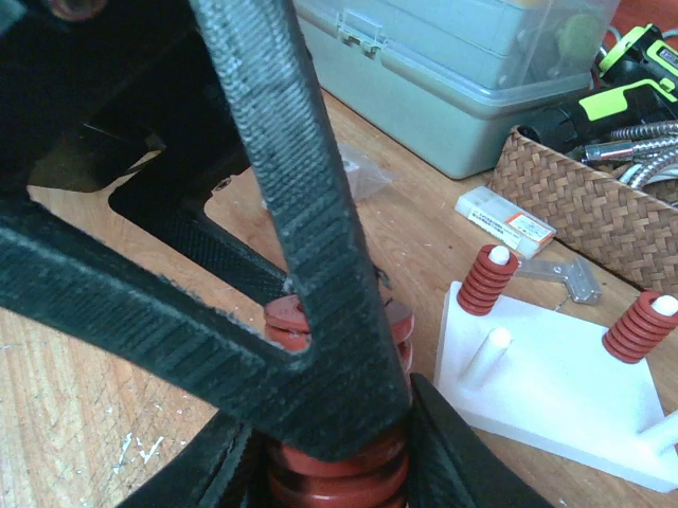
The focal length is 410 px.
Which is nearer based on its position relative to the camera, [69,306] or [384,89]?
[69,306]

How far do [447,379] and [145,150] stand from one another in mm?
246

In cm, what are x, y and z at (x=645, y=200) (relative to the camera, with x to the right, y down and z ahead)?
(27.8, -4.6, 36.5)

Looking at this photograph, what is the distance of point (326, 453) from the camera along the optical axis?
0.057m

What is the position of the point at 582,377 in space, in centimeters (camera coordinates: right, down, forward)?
(18.2, 9.3, 30.1)

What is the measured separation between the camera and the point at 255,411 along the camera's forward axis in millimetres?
55

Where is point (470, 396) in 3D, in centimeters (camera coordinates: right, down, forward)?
(9.1, 9.8, 27.7)

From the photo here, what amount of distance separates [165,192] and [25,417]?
22.1cm

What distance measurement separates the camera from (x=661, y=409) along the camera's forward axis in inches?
11.40

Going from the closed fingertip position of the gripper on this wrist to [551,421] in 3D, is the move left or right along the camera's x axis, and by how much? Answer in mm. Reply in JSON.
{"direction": "right", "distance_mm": 143}

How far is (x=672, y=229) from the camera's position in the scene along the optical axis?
14.08 inches

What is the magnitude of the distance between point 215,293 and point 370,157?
0.283 meters

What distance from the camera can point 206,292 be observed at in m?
0.327

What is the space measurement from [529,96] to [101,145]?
45.9 centimetres

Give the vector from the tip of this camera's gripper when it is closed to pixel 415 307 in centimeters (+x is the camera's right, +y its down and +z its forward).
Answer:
(6.7, 1.4, 25.4)

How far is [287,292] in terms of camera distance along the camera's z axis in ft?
0.349

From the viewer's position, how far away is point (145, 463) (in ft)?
0.763

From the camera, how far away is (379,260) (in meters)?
0.384

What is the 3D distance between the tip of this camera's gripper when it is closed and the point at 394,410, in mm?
41

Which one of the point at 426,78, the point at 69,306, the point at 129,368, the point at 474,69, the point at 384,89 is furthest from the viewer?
the point at 384,89

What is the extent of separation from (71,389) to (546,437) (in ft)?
0.997

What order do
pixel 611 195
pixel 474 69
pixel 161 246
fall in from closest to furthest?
pixel 161 246 < pixel 611 195 < pixel 474 69

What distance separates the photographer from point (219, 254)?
0.110m

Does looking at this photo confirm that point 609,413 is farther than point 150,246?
No

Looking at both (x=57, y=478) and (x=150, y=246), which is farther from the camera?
(x=150, y=246)

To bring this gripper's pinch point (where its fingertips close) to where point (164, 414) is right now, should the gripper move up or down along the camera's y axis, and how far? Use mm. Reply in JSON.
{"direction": "down", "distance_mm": 68}

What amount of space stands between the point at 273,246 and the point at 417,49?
288 millimetres
